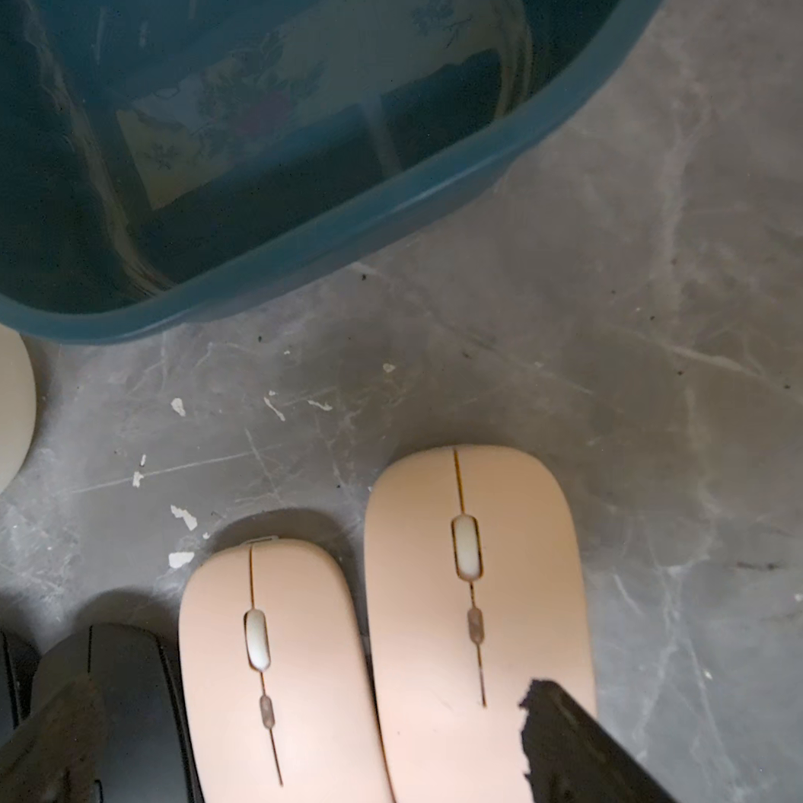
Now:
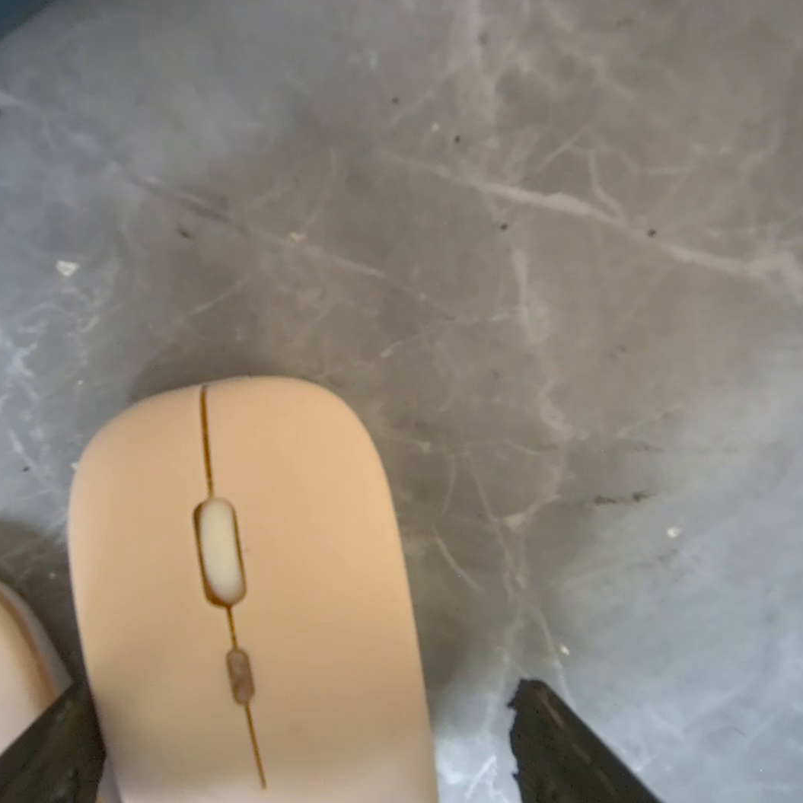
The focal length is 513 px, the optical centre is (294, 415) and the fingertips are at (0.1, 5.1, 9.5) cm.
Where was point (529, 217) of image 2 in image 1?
[697, 368]
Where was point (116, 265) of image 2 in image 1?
[419, 369]
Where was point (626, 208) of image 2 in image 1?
[768, 370]
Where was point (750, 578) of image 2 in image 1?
out of view
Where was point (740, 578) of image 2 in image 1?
out of view
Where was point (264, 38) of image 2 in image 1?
[533, 251]
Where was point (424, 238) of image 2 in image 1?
[623, 374]
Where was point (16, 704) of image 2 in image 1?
[340, 625]
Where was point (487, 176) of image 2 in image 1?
[671, 341]
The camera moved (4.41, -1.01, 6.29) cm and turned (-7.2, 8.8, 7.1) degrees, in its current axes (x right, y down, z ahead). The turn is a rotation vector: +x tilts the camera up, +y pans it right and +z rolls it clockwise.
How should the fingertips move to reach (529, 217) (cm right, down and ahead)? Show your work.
Same point in image 1: (697, 368)
Lens distortion: small, but non-square pixels can throw off triangulation
Depth by eye ≈ 9.1 cm
Right of the camera ≈ 4.2 cm
Down from the camera ≈ -3.3 cm
From the fingertips = (right, down, depth) − fingertips = (4.2, -3.3, 9.1) − (0.1, 5.1, 9.5) = (4.1, -8.4, -0.4) cm
Between the fingers? no
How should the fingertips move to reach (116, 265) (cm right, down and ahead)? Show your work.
Same point in image 1: (419, 369)
Lens distortion: small
Corrected for the turn = (419, 369) rotated by (7.2, -8.8, -7.1) degrees = (329, 295)
Disparity in x = 329 − 116 = 213 px
Pixels from centre = 329 − 294 = 35 px
Depth = (focal length × move right − pixels from centre × move ahead) ÷ disparity = (513 × 4.41 − 35 × 6.29) ÷ 213 = (2262.33 − 220.15) ÷ 213 = 2042.18 ÷ 213 = 9.6 cm
Right of the camera ≈ -3.4 cm
Down from the camera ≈ -2.6 cm
From the fingertips = (right, down, depth) − fingertips = (-3.4, -2.6, 9.6) − (0.1, 5.1, 9.5) = (-3.5, -7.7, 0.1) cm
Between the fingers? no
